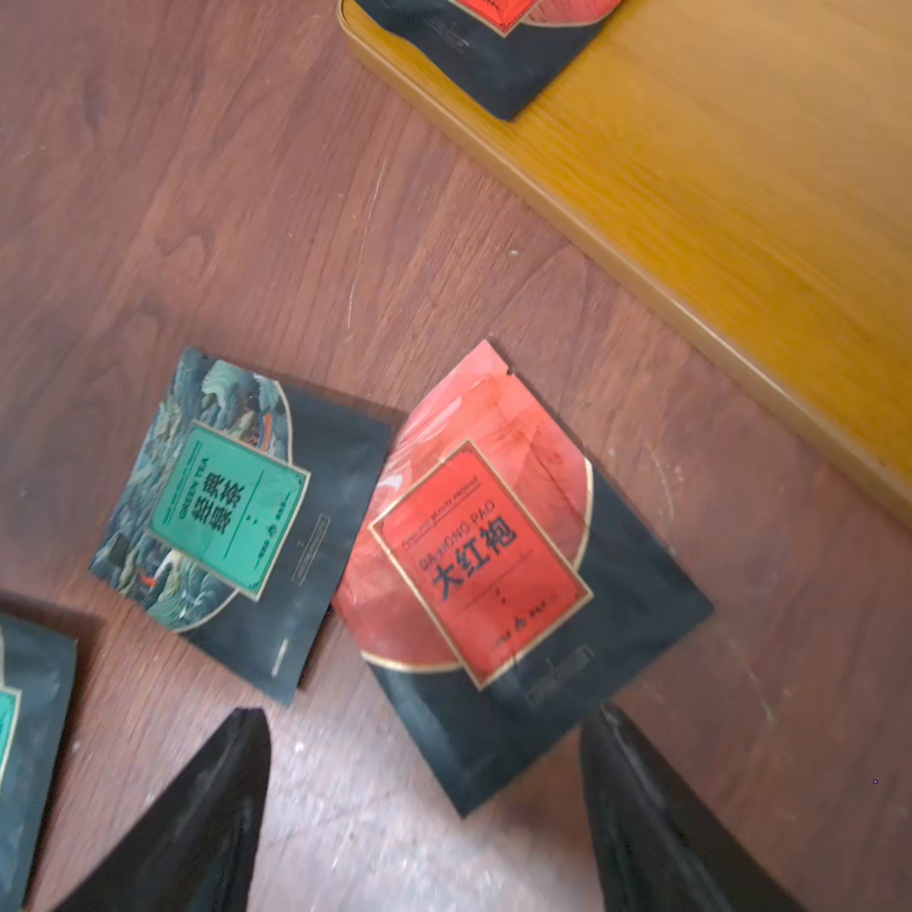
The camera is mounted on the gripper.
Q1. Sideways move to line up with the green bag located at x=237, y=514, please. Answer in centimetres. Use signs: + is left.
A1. 6.0

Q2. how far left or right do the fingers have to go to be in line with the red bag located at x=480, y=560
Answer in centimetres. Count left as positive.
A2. -1.4

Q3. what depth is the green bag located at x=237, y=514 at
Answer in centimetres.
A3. 16.0

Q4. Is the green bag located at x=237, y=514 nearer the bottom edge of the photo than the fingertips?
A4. no

